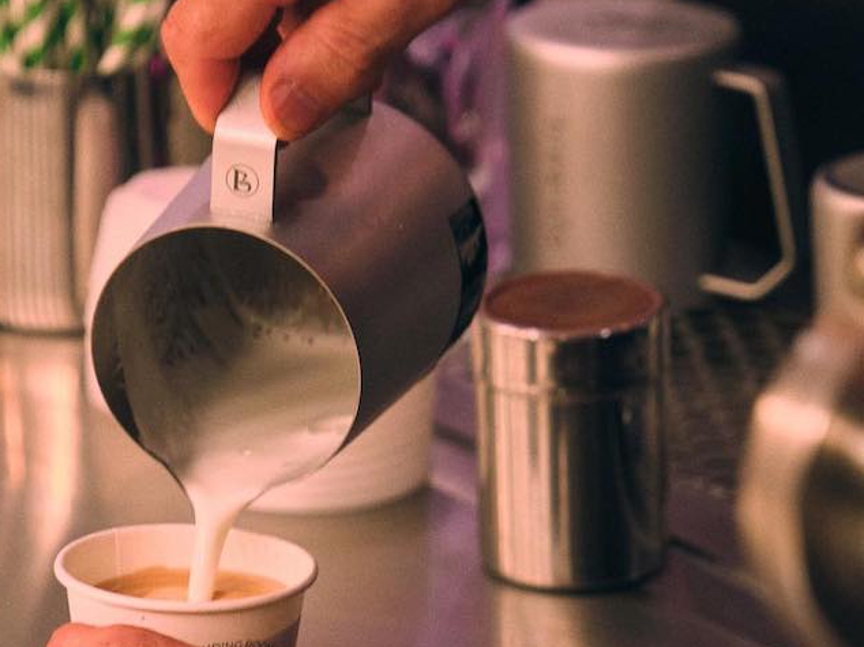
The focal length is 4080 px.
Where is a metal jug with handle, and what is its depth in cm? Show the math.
Pixel: (289, 286)
Edge pixels: (119, 417), (455, 162)
Apparent size = sqrt((455 - 119)^2 + (417 - 162)^2) = 422 px
True size ≈ 11.4 cm
Depth = focal length * true size / apparent size = 4080 * 11.4 / 422 = 110.2 cm
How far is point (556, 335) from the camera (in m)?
1.178
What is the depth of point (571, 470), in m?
1.196
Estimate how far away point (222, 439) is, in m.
1.117
